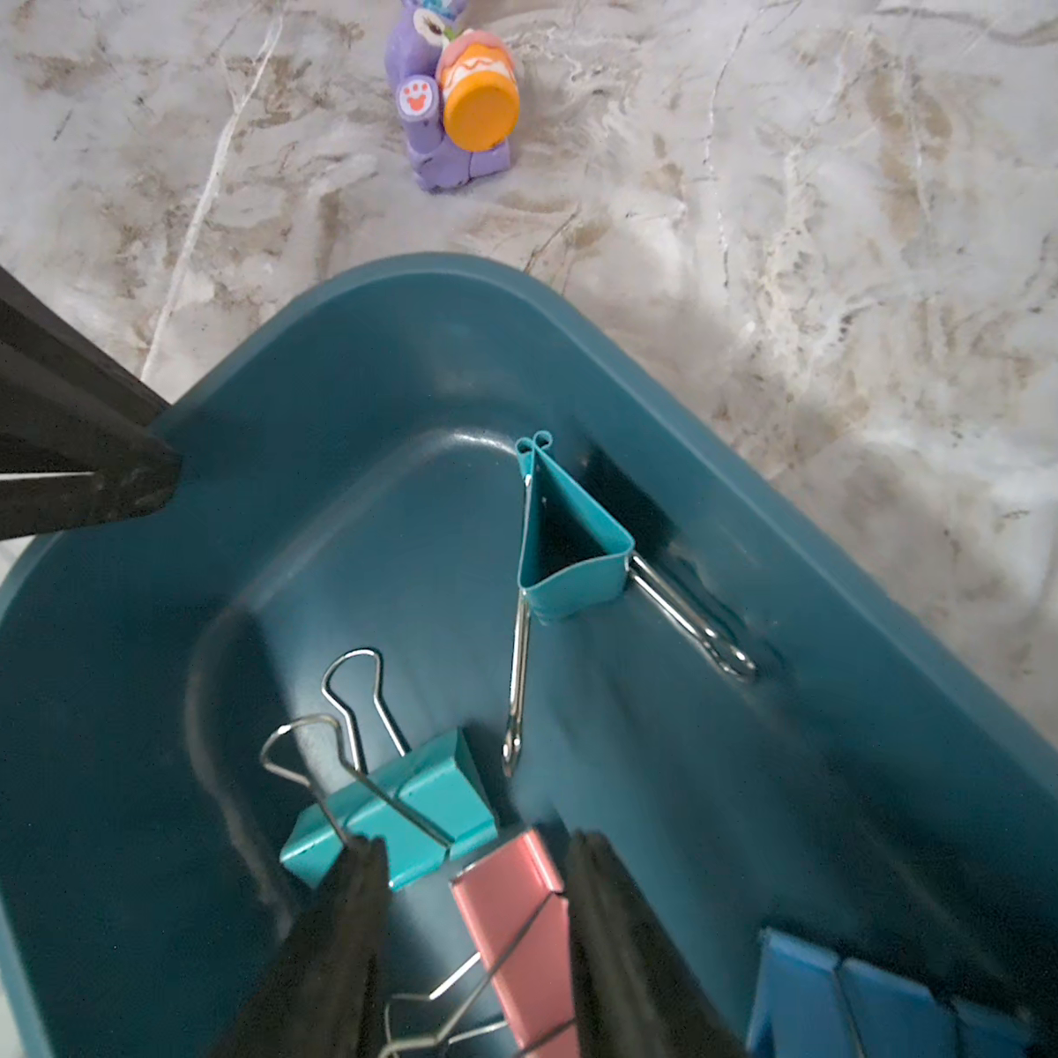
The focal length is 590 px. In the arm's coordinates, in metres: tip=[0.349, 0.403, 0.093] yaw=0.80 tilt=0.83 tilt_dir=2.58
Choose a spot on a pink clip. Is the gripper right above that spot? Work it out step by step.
Pink clip: at (515, 915)
Going straight down, the gripper lands at: (536, 820)
Error right in the image ≈ -0.003 m
Error up in the image ≈ -0.018 m
Image right, in the arm's axes = (cos(yaw), sin(yaw)) = (cos(0.80), sin(0.80)) = (0.697, 0.717)
Image up, in the arm's axes = (-sin(yaw), cos(yaw)) = (-0.717, 0.697)
Move = error right * image right + error up * image up = -0.003 * (0.697, 0.717) + (-0.018) * (-0.717, 0.697) = (0.011, -0.015) m
New position = tip + move = (0.349, 0.403) + (0.011, -0.015) = (0.360, 0.388) m
Length of the move = sqrt(0.011^2 + (-0.015)^2) = 0.019 m
Lined up (within 0.02 m)? 0.019 < 0.02, so yes
